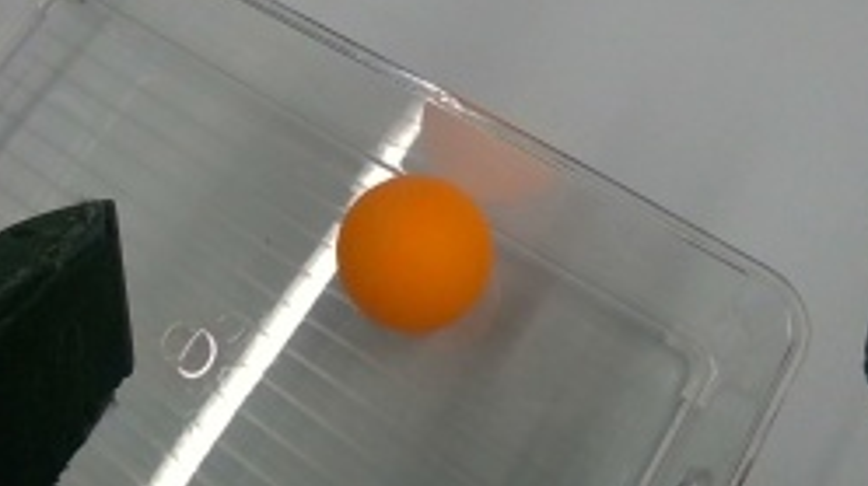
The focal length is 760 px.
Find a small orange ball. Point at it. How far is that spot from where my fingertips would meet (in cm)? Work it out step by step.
Where the fingertips would meet: pixel (495, 229), depth ~ 11.4 cm
Small orange ball: pixel (411, 236), depth ~ 18.7 cm
Forward = object depth - fingertip depth = 18.7 - 11.4 = 7.3 cm
Right of the fingertips ~ -1.4 cm
Down from the fingertips ~ 0.7 cm
Straight-line distance = sqrt(forward**2 + right**2 + down**2) = sqrt(7.3**2 + (-1.4)**2 + 0.7**2) = 7.5 cm
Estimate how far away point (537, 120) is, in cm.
23.5
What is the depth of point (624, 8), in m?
0.243
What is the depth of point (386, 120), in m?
0.242
